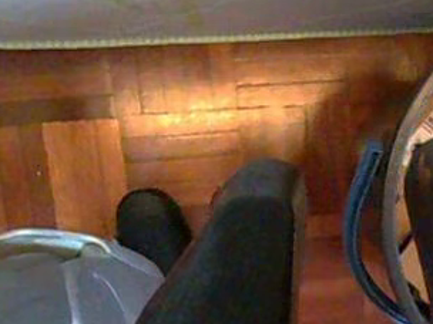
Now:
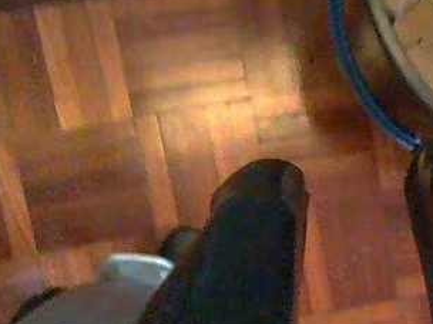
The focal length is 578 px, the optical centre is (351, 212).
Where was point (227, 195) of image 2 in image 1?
on the gripper
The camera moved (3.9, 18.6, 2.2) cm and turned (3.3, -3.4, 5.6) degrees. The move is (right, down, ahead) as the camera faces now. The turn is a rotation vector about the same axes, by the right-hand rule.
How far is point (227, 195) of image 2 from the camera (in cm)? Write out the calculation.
Same point in image 1: it moves with the camera, so can't triangulate
Depth ≈ 7.7 cm
